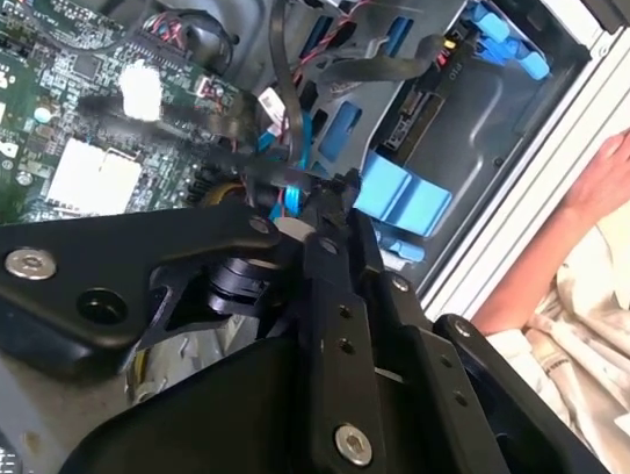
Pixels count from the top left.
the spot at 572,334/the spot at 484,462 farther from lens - The spot at 572,334.
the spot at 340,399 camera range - 0.07 m.
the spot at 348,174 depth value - 0.16 m.
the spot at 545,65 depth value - 0.20 m.
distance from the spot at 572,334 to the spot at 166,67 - 0.76 m.
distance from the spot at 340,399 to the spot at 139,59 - 0.26 m.
